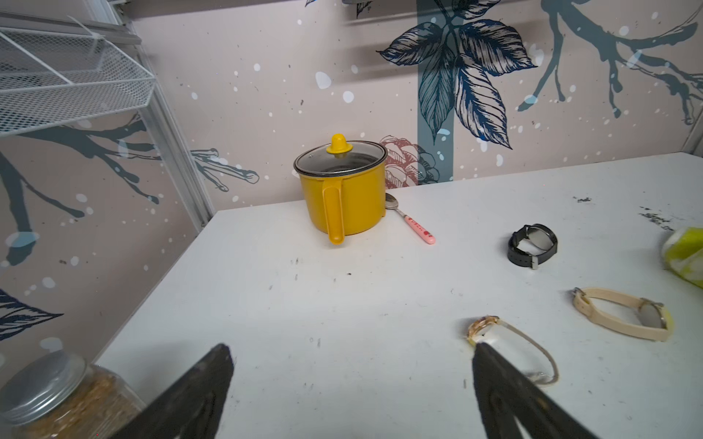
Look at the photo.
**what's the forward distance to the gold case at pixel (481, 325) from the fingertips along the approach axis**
The gold case at pixel (481, 325): 13.0 centimetres.

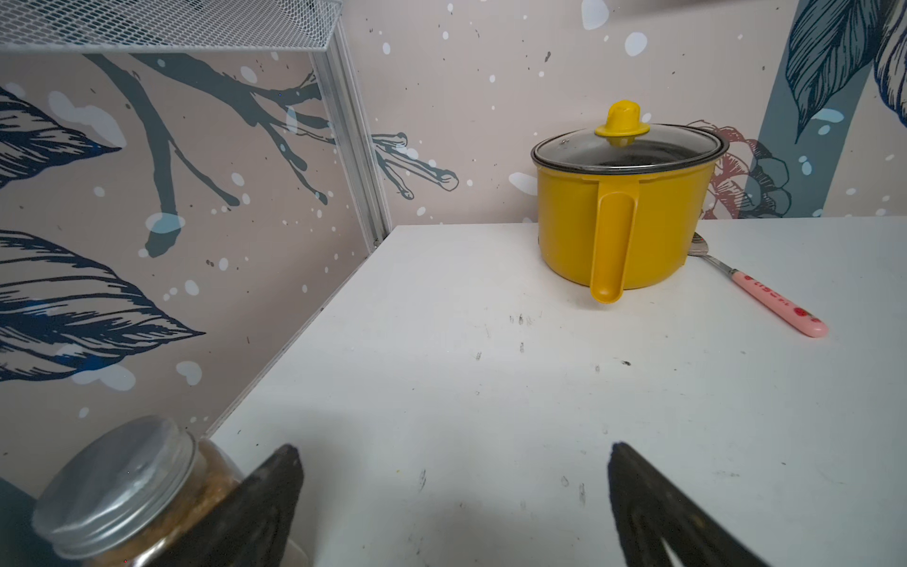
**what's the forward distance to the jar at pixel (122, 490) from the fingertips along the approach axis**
The jar at pixel (122, 490): 0.5 centimetres.

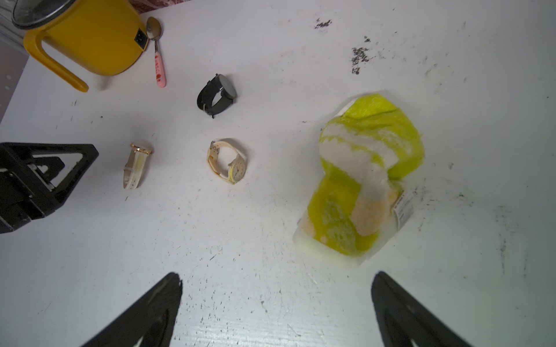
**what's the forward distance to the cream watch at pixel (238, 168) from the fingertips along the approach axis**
The cream watch at pixel (238, 168): 18.9 centimetres.

